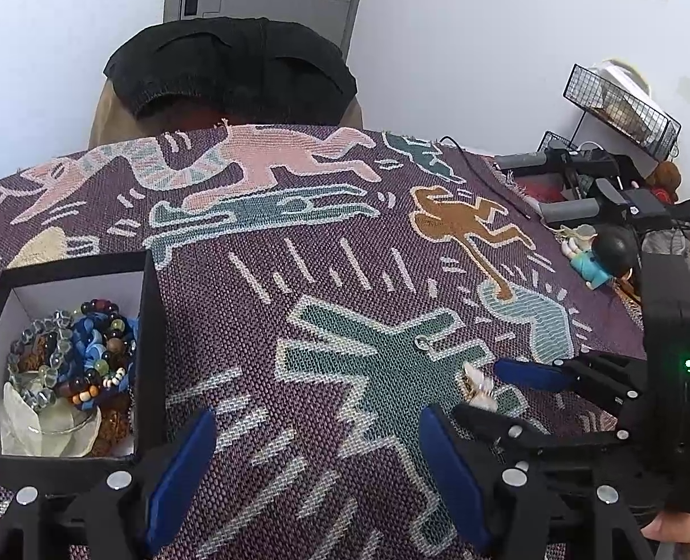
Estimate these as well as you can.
Identify whichever of the point at column 148, row 148 and the point at column 116, row 518 lies farther from the camera. -> The point at column 148, row 148
Identify whichever of the point at column 432, row 127 and the point at column 579, row 363 lies farther from the camera. -> The point at column 432, row 127
Identify whichever of the point at column 450, row 62 and the point at column 111, row 346 lies farther from the camera. -> The point at column 450, row 62
Let me know whether the point at column 470, row 132 is farther from the camera than 220 cm. Return a boolean. -> False
dist the point at column 432, row 127 to the point at column 450, row 62? -> Around 27.3 cm
